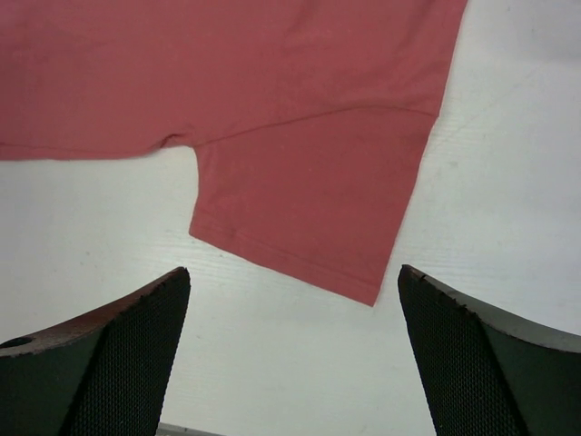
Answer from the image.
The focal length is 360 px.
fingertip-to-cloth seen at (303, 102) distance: 21.0 centimetres
